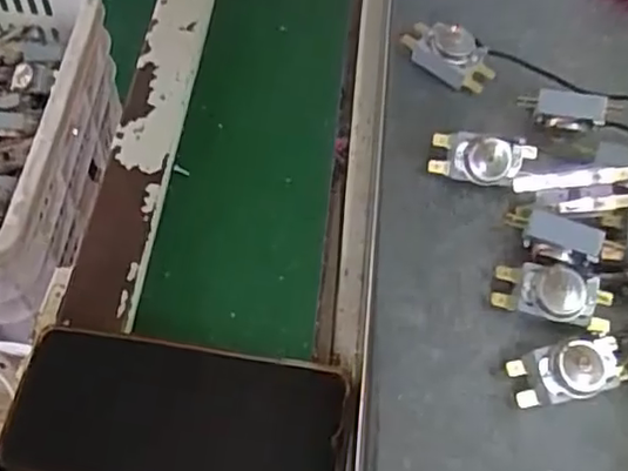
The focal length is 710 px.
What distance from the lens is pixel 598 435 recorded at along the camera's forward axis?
34.1 cm

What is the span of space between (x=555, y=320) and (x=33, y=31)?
0.618m

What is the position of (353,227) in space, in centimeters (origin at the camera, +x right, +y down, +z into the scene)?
(2.4, -0.5, 43.3)

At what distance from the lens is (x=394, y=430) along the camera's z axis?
1.105 ft

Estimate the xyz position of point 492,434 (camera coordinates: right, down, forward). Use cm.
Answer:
(8.5, 9.5, 34.0)

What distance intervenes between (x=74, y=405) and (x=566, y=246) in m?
0.263

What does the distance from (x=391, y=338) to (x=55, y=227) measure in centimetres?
42.0

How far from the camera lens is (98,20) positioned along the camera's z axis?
2.299 feet

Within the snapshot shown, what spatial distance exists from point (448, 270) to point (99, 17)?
1.597 feet

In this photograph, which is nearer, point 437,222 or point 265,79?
point 437,222

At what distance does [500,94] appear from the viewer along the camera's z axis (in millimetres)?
444

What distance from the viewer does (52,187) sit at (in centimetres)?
63.9

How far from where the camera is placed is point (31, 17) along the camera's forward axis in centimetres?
73.7

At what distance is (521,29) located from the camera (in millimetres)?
483

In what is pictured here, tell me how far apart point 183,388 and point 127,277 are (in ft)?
0.244

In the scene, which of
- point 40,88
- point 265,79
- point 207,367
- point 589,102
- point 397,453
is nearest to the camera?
point 397,453

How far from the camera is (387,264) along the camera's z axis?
0.381m

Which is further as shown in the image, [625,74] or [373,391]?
[625,74]

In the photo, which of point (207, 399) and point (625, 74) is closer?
point (207, 399)

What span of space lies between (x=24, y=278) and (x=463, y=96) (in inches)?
15.78

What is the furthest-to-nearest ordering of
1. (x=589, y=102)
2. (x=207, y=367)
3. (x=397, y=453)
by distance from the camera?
(x=589, y=102)
(x=207, y=367)
(x=397, y=453)

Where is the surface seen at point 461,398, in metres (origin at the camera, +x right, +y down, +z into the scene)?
(0.072, 0.080, 0.348)

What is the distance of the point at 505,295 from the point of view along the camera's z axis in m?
0.366
